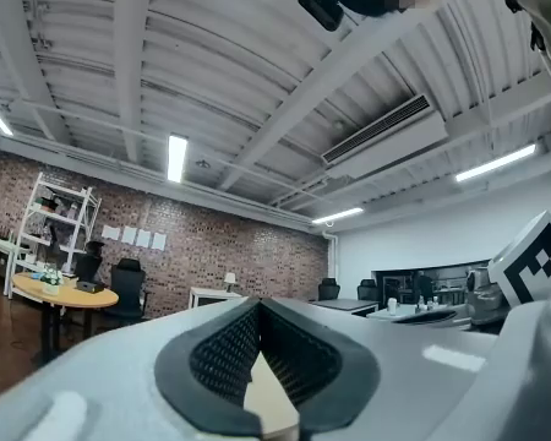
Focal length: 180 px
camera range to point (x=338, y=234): 506 cm
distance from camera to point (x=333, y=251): 496 cm
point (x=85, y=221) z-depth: 200 cm
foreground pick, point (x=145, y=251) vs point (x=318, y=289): point (x=145, y=251)
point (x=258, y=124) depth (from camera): 214 cm
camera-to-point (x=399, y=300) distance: 347 cm
